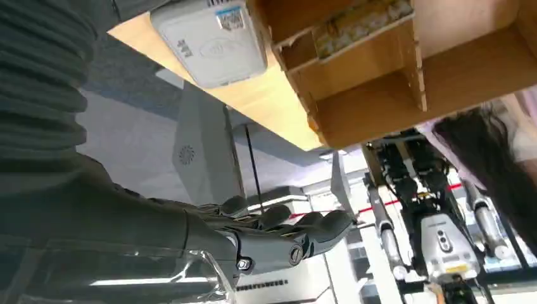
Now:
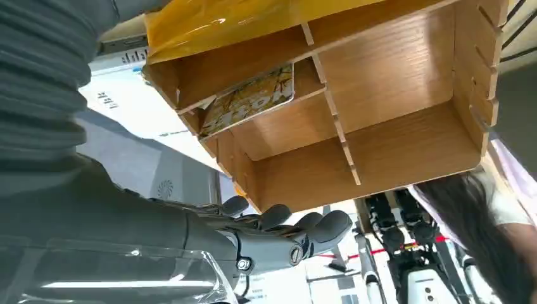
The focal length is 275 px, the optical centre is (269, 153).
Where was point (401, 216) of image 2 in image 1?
[413, 167]
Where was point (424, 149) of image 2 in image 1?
[486, 72]
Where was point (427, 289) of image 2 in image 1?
[440, 232]
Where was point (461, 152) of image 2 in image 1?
[524, 71]
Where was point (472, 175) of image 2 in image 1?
[495, 115]
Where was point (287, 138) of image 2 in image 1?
[349, 75]
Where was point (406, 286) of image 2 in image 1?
[419, 231]
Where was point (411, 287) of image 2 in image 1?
[425, 231]
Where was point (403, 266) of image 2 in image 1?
[416, 213]
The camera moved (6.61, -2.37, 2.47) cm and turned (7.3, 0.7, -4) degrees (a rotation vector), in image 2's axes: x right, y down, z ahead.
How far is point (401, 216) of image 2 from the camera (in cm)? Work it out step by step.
Match in image 1: (413, 167)
Lens distortion: small
Corrected for the turn = (413, 167) rotated by (-7.3, -0.7, 4) degrees = (409, 212)
Parallax in x = 409 − 401 = 8 px, too small to triangulate
Depth by eye ≈ 184.5 cm
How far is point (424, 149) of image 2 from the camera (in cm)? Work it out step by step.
Match in image 1: (486, 72)
Lens distortion: small
Corrected for the turn = (486, 72) rotated by (-7.3, -0.7, 4) degrees = (479, 124)
Parallax in x = 479 − 424 = 55 px
Pixels from centre = 479 − 269 = 210 px
Depth = (focal length × move right − pixels from centre × move ahead) ÷ parallax = (275 × 6.61 − 210 × 2.47) ÷ 55 = (1817.75 − 518.7) ÷ 55 = 1299.05 ÷ 55 = 23.6 cm
